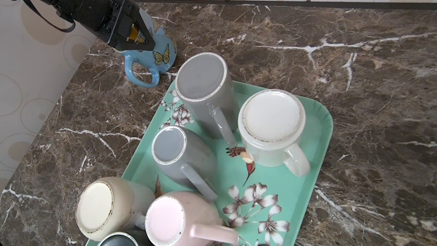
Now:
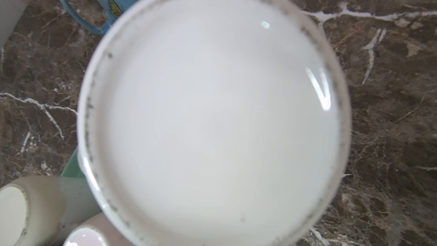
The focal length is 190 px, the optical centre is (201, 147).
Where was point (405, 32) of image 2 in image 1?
[370, 53]
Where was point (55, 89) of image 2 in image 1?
[106, 121]
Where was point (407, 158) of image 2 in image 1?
[389, 138]
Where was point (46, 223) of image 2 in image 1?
[124, 207]
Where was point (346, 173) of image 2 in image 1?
[345, 154]
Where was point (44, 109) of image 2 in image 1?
[98, 137]
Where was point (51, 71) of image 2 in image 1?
[103, 108]
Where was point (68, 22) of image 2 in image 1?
[115, 71]
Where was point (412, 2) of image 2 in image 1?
[371, 34]
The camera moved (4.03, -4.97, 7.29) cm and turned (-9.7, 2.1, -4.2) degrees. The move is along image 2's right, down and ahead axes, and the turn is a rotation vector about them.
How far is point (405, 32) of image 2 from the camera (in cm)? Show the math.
Match in image 1: (370, 53)
Lens distortion: small, but non-square pixels can throw off triangulation
Depth: about 22.0 cm
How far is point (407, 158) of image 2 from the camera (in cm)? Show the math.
Match in image 1: (389, 138)
Lens distortion: small
Corrected for the turn = (389, 138) rotated by (9.7, -2.1, 4.2) degrees = (380, 120)
Parallax in y = 120 - 158 = -38 px
Pixels from centre = 120 - 147 = -27 px
Depth = (focal length * move down - pixels from centre * move ahead) / parallax = (190 * (-4.97) - (-27) * 7.29) / (-38) = (-944.3 - (-196.83)) / (-38) = -747.47 / (-38) = 19.7 cm
